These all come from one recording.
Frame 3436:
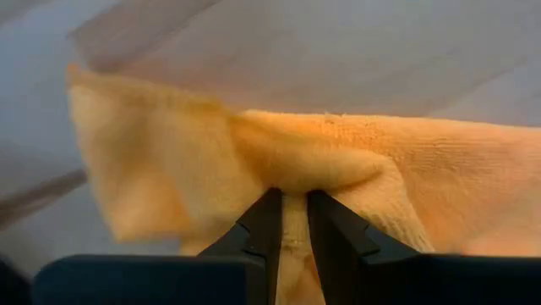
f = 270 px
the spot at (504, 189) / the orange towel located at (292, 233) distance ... 84 mm.
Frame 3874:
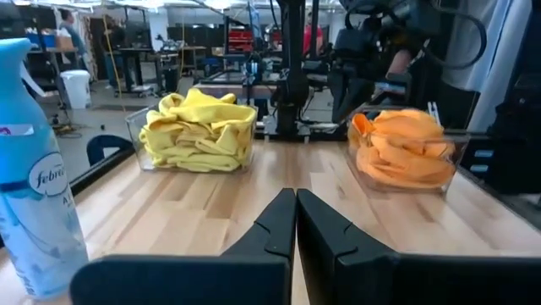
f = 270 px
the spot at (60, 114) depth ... 3949 mm.
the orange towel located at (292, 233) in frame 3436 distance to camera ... 99 mm.
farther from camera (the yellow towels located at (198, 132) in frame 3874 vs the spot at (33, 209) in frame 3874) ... The yellow towels located at (198, 132) in frame 3874.
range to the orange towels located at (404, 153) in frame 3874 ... 476 mm.
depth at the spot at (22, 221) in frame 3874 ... 241 mm.
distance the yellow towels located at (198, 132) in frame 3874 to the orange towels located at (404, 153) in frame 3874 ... 383 mm.
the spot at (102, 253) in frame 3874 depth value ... 338 mm.
